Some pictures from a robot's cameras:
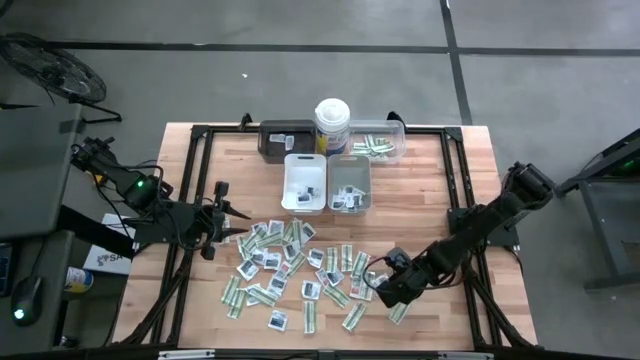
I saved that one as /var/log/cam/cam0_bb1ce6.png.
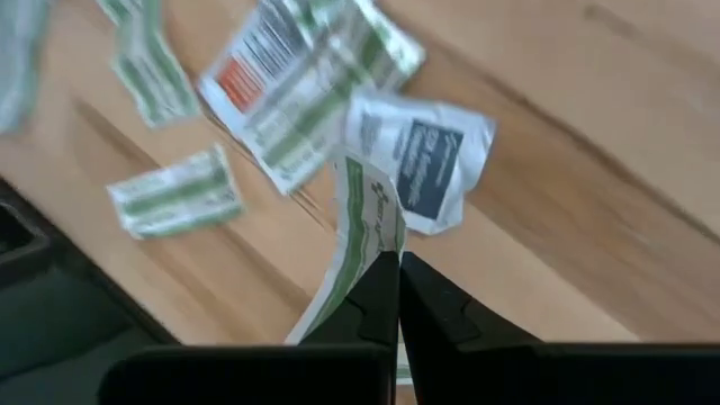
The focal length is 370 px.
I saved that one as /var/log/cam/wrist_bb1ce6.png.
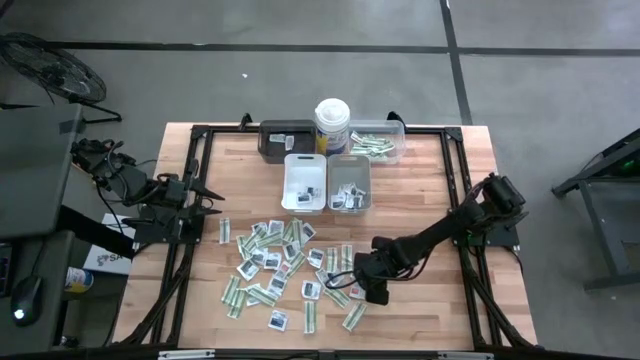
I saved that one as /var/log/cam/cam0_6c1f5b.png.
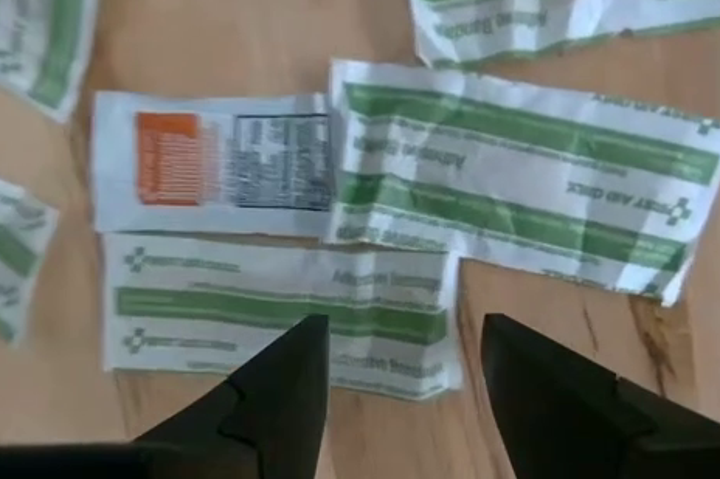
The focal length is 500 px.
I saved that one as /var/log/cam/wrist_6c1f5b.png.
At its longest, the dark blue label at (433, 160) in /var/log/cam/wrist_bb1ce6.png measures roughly 3.5 centimeters.
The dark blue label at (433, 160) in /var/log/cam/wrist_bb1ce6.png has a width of 2.0 centimeters.
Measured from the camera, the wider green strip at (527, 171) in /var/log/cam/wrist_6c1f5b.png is 10.8 centimeters away.
